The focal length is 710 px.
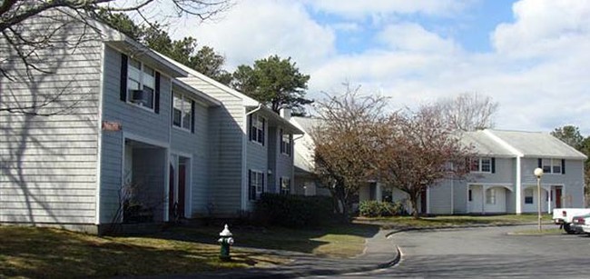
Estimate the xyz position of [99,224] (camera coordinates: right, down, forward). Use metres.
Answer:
(-5.40, 2.35, 19.48)

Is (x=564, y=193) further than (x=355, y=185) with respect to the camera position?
Yes

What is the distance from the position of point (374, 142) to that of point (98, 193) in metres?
26.4

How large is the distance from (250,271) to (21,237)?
6.11 metres

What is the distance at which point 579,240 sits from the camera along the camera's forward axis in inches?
1187

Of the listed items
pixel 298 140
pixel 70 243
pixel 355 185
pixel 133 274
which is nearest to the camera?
pixel 133 274

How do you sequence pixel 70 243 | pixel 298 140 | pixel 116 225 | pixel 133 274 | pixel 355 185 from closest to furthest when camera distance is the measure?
pixel 133 274, pixel 70 243, pixel 116 225, pixel 355 185, pixel 298 140

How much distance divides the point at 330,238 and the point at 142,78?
31.8 ft

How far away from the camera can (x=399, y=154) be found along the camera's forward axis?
1729 inches

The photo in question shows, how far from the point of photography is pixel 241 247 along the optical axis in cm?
2059

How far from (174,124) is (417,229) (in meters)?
17.5

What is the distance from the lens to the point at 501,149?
60.0m

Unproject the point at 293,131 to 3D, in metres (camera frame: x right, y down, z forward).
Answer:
(-0.08, -0.48, 41.16)

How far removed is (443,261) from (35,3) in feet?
42.1

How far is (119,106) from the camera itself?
67.8 feet

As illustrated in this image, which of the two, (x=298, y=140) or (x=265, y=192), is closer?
(x=265, y=192)

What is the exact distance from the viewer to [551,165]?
61062mm

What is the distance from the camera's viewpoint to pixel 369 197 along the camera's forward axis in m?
53.8

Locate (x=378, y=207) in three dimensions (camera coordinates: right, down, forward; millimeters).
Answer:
(5790, 4746, 49219)

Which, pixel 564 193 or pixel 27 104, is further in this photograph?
pixel 564 193

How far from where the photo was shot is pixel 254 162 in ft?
109

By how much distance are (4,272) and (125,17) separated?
22.6 feet

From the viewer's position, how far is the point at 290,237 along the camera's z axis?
26.1m
